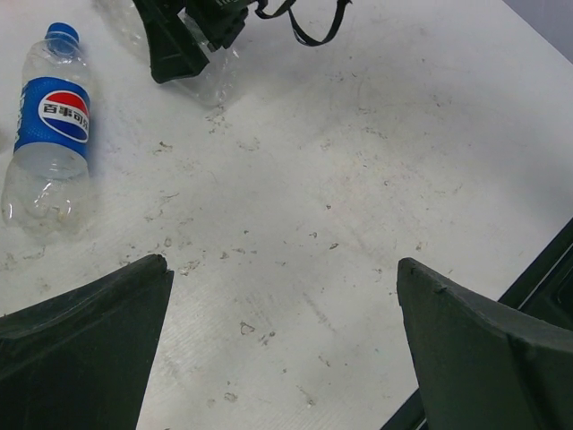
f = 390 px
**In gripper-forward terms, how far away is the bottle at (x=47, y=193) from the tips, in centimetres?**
The bottle at (x=47, y=193) lies ahead of the gripper tips, along the gripper axis, by 16 centimetres.

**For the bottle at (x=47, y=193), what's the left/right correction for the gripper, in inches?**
In the left-right direction, the bottle at (x=47, y=193) is displaced from the claw by 9 inches left.

